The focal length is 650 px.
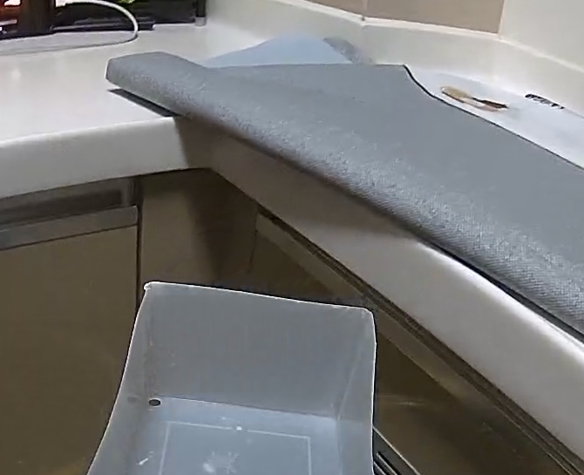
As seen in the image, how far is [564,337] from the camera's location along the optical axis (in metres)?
0.244

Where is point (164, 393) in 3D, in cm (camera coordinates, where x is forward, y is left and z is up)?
(16.6, 3.4, -4.1)

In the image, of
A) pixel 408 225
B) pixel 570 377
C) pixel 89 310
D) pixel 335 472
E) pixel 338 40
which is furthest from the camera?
pixel 338 40

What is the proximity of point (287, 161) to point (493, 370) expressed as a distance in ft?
0.495

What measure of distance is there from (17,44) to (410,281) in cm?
55.1

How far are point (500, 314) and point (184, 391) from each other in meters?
0.154

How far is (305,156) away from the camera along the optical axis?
0.334 meters

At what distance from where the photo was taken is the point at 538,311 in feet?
0.841

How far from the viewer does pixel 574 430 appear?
238 millimetres

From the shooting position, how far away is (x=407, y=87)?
539 mm

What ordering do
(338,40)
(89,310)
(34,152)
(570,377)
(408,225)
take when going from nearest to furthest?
(570,377)
(408,225)
(34,152)
(89,310)
(338,40)

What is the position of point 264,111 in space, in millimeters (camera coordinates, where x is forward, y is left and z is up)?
(382, 15, 75)

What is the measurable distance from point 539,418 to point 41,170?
31.3cm

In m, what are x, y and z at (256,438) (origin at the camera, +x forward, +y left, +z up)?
(0.158, 0.009, -0.050)

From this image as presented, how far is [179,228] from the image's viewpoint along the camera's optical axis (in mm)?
474

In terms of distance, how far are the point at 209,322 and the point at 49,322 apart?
32.7cm

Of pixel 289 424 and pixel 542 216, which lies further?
pixel 542 216

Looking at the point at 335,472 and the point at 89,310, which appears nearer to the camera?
the point at 335,472

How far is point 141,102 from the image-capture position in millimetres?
458

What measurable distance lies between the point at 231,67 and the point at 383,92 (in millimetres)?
121

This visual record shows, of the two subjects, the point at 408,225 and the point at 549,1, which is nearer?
the point at 408,225

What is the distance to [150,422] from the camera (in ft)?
0.518

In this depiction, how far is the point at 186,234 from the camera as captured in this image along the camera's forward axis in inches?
18.86
